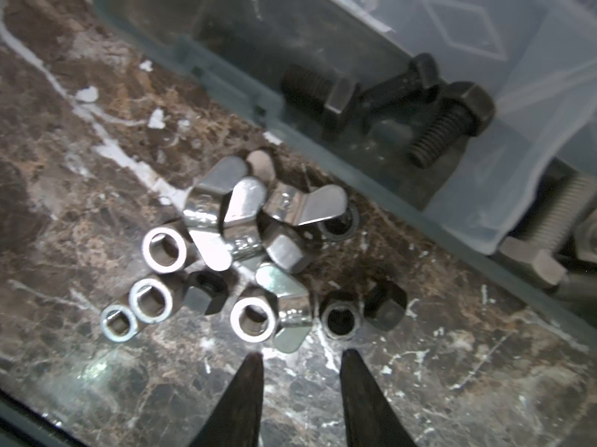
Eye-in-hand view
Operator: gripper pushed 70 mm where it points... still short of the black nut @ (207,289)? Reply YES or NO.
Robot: NO
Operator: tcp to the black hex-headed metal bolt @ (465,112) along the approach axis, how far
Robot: about 52 mm
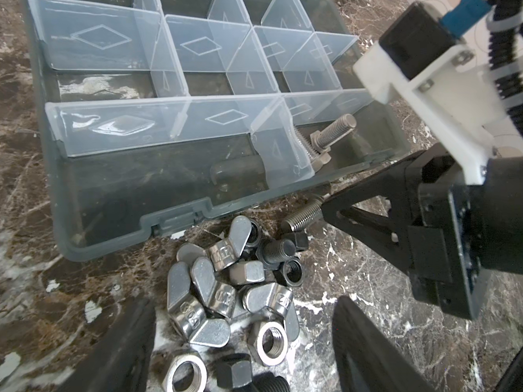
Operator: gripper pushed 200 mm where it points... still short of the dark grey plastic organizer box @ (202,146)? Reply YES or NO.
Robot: NO
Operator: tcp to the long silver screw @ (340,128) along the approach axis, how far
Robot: about 164 mm
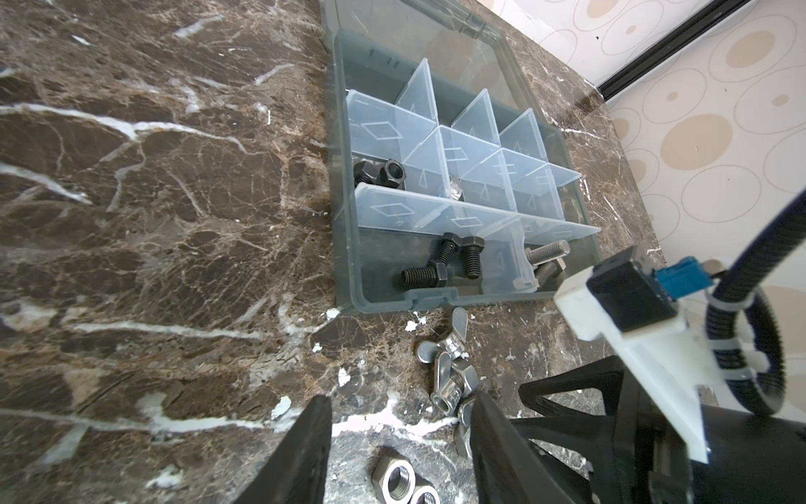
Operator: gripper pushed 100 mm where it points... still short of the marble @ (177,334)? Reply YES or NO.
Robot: NO
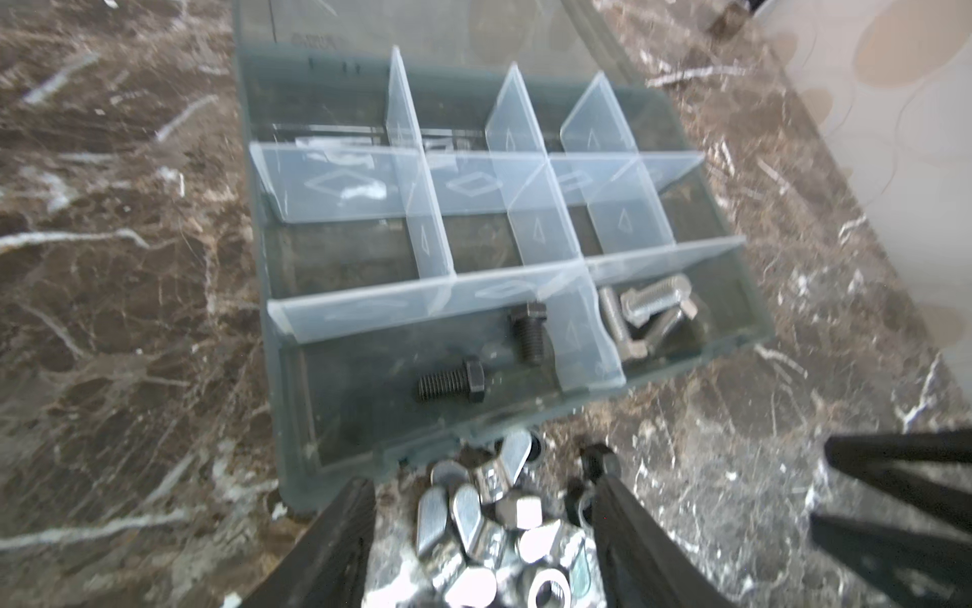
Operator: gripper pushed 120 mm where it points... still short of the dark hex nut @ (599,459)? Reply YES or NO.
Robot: NO
